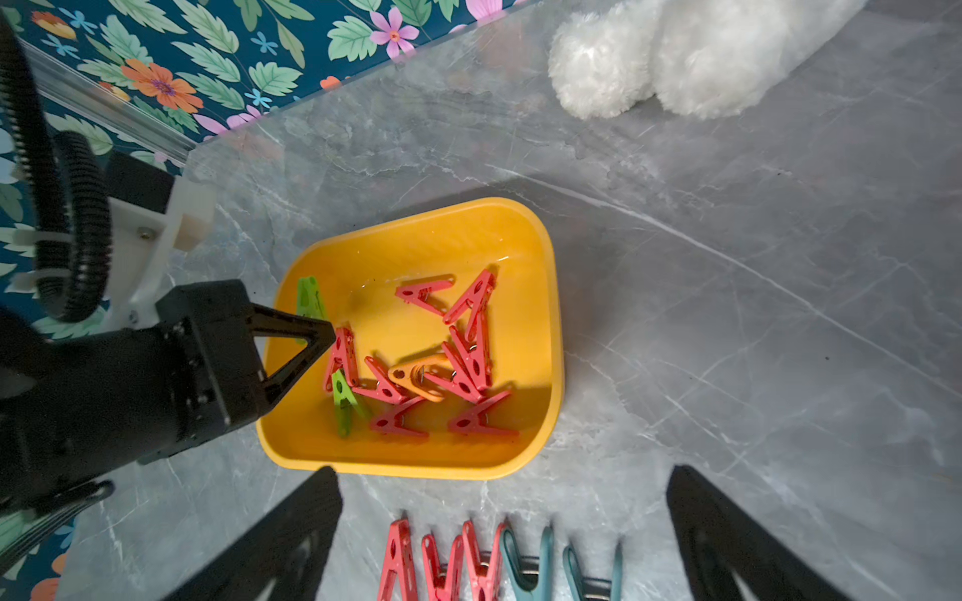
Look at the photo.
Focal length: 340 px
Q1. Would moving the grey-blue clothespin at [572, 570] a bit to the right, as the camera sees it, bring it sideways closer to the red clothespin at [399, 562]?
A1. no

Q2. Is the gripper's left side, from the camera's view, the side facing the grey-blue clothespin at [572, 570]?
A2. no

